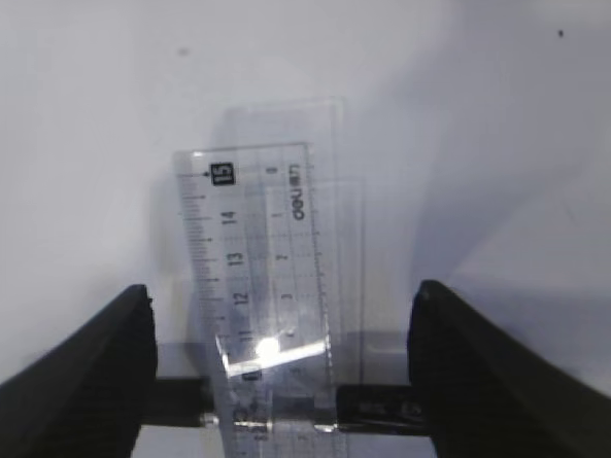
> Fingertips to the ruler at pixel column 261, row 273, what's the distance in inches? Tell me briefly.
Estimated at 0.4 inches.
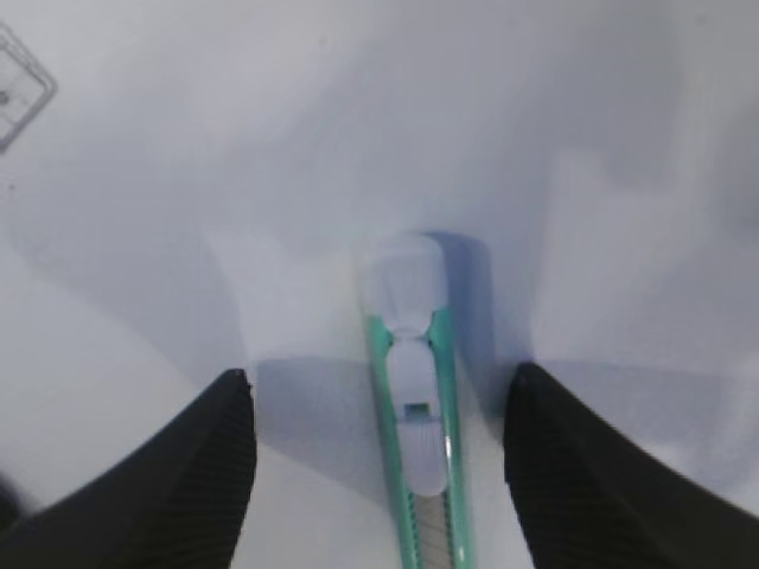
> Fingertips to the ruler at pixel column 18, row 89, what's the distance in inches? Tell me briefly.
Estimated at 3.5 inches.
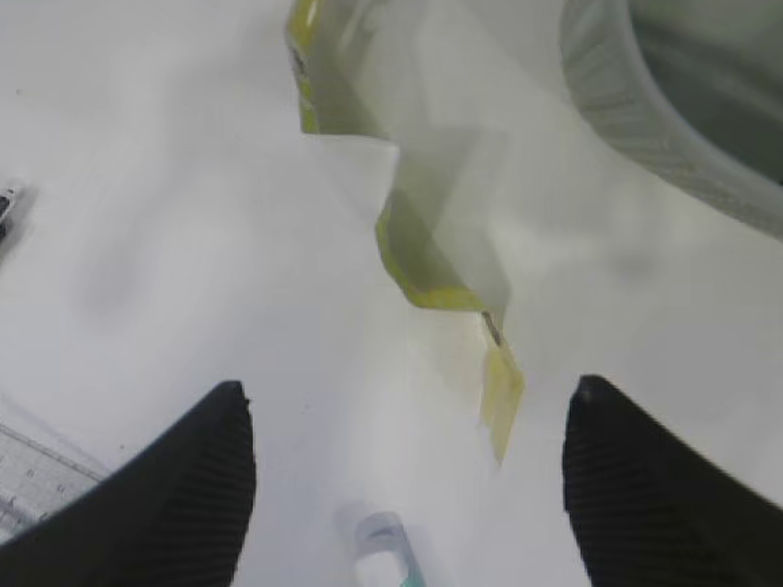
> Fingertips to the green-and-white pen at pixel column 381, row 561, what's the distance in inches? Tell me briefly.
Estimated at 4.0 inches.
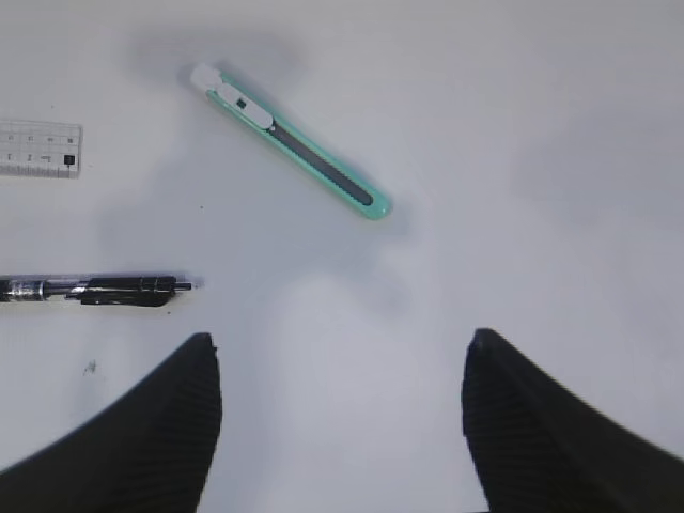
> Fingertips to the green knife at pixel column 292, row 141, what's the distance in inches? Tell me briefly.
Estimated at 7.2 inches.
